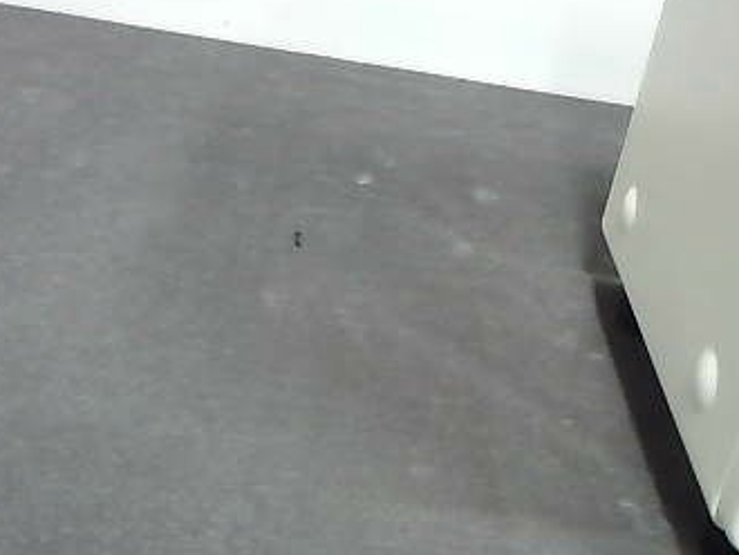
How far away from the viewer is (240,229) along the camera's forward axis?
46.8 centimetres

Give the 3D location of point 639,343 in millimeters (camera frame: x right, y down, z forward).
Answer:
(114, 28, 423)

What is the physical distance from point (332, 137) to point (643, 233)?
23.5 centimetres

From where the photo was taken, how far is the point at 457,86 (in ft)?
2.286

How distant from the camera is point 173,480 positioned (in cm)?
31.3

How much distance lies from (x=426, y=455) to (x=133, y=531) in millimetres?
99

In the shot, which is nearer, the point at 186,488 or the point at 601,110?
the point at 186,488

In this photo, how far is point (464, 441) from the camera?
1.139 feet

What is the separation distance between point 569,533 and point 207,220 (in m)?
0.236

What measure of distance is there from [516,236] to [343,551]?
24.6 cm

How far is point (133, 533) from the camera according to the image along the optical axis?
290 mm

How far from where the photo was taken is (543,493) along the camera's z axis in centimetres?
32.8

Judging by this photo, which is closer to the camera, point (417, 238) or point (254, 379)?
point (254, 379)

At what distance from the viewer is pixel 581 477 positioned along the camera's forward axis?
33.7 centimetres

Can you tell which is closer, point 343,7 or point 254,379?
point 254,379

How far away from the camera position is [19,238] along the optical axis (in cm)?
43.4

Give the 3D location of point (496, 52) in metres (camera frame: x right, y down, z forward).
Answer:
(0.086, -0.151, 0.701)

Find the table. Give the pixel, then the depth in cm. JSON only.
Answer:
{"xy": [57, 401], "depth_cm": 34.0}
